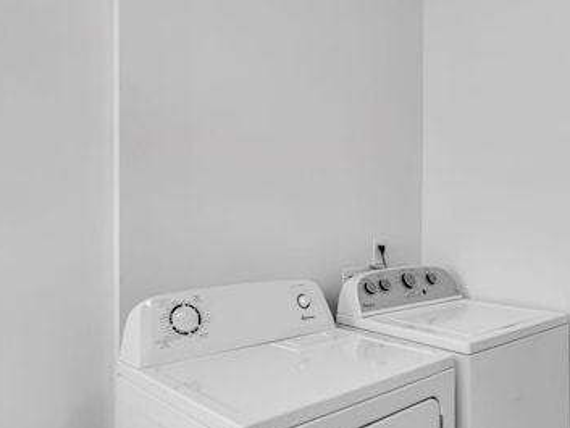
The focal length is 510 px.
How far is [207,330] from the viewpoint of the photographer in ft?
5.22

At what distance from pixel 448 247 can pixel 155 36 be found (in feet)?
4.99

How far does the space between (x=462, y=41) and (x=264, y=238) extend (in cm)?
132

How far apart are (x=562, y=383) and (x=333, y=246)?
1041 millimetres

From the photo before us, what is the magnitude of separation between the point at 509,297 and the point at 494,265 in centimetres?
15

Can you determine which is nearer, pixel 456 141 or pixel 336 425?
pixel 336 425

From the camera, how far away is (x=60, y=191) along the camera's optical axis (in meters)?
1.61

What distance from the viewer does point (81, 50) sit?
165 centimetres

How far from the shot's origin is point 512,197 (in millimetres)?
2044

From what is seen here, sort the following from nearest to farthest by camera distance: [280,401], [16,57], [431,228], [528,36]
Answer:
[280,401] < [16,57] < [528,36] < [431,228]

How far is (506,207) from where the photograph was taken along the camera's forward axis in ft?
6.79

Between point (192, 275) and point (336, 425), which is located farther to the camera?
point (192, 275)

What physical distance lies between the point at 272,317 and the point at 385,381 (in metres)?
0.55

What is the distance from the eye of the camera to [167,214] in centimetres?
173

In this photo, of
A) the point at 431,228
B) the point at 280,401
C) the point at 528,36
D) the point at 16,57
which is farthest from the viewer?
the point at 431,228

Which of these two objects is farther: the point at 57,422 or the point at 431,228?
the point at 431,228

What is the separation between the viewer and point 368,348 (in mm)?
1590

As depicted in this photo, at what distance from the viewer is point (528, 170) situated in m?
1.99

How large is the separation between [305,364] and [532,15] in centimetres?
167

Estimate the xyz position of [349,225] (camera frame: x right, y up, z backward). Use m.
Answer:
(0.29, -0.05, -2.20)

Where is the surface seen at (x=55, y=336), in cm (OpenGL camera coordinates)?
(-65, -36, -160)

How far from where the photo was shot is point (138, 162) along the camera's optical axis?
5.49 feet

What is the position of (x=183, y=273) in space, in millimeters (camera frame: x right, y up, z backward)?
(-326, -199, -1754)
